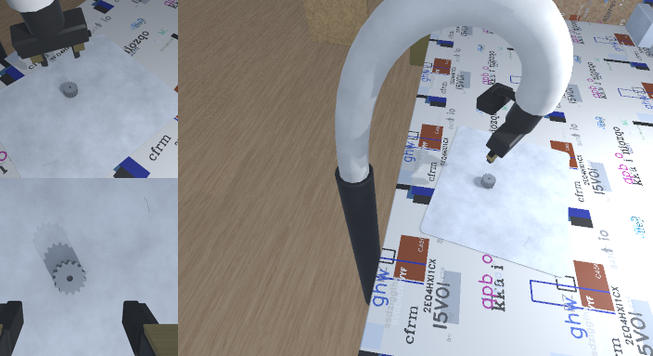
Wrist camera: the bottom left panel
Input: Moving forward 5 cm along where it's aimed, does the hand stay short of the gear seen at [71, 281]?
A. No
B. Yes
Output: B.
